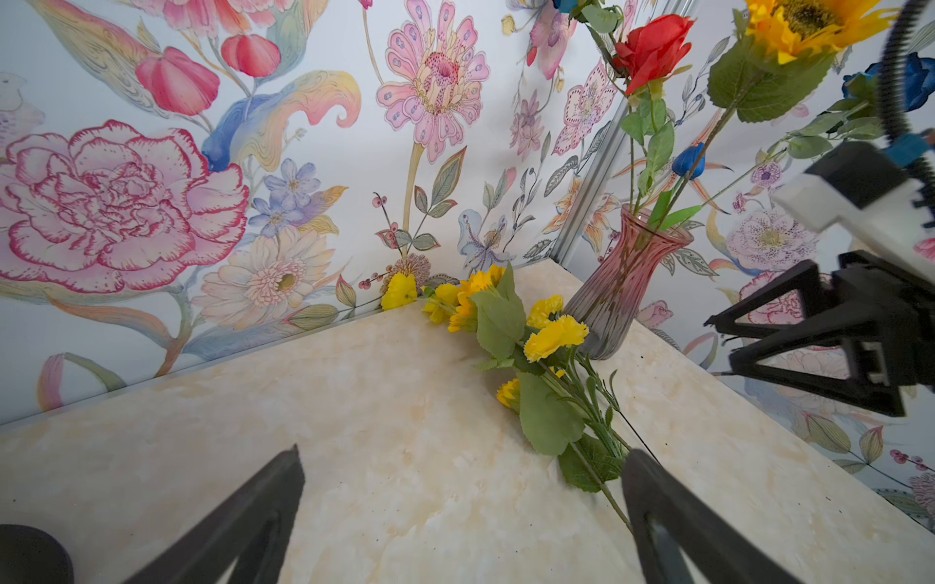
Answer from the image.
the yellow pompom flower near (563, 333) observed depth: 335 millimeters
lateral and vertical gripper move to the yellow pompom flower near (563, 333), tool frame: 102 millimeters right / 105 millimeters down
